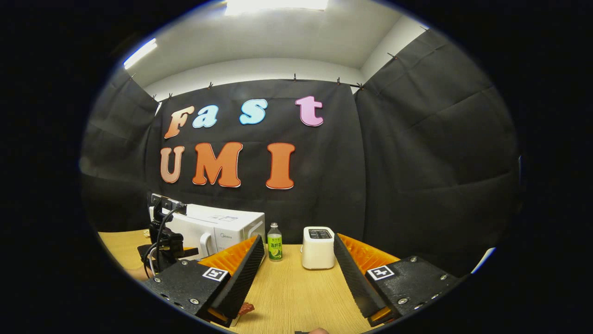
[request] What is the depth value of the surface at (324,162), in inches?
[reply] Its depth is about 33.9 in.
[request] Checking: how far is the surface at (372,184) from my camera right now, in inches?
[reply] Roughly 31.3 in.
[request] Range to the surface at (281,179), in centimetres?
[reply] Approximately 82.9 cm.
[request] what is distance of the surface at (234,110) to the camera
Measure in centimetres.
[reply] I'd estimate 88.5 cm.
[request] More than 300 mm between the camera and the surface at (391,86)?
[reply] yes
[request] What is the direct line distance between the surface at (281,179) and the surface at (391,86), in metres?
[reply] Approximately 0.970 m.
